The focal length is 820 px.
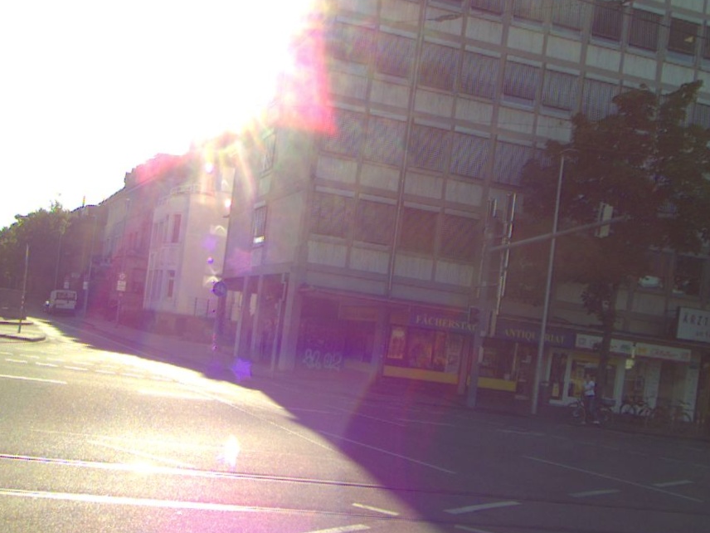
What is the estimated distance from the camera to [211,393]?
1771 centimetres

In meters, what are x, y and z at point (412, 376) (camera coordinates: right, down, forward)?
(2.13, 4.13, 32.42)

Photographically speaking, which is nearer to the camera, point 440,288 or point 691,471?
point 691,471

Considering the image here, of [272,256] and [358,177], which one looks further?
[272,256]

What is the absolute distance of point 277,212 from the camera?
34.2 meters

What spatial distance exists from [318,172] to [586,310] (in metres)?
12.6

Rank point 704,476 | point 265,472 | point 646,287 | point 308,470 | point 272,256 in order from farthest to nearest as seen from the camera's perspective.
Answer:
point 646,287, point 272,256, point 704,476, point 308,470, point 265,472

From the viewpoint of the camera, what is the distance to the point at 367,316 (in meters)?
33.4

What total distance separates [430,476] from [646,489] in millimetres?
3887

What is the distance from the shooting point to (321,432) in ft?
43.9

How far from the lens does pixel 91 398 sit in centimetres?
1307

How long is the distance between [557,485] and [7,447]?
24.0ft

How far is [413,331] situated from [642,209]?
11.7m

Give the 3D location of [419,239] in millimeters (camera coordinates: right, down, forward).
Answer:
(2350, -965, 32752)

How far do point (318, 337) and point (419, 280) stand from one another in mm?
4904

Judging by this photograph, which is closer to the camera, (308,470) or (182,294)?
(308,470)

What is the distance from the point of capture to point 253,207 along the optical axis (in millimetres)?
37949

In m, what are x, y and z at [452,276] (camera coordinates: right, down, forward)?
(3.66, 0.40, 33.20)

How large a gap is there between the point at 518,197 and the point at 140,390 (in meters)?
22.0

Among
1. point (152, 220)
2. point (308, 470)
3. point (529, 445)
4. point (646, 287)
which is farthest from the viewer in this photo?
point (152, 220)

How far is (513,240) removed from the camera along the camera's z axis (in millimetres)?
31625

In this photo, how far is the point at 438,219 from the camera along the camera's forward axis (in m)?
32.9

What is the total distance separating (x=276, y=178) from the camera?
3499cm
